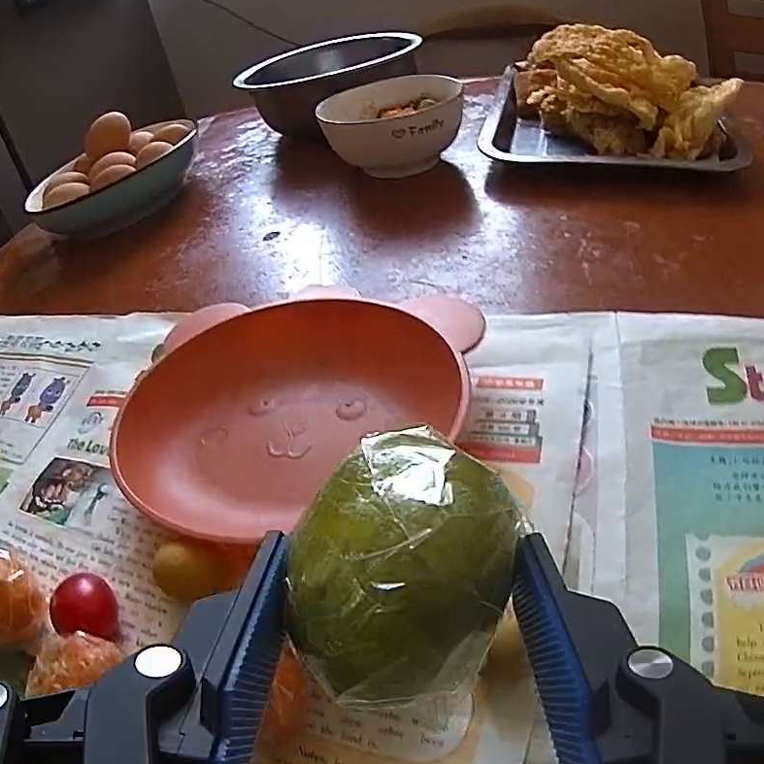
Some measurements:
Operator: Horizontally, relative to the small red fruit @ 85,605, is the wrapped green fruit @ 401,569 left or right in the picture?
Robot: right
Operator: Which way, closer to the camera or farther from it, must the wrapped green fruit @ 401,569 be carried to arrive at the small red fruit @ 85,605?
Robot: farther
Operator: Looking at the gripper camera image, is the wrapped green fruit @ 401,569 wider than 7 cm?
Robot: No.
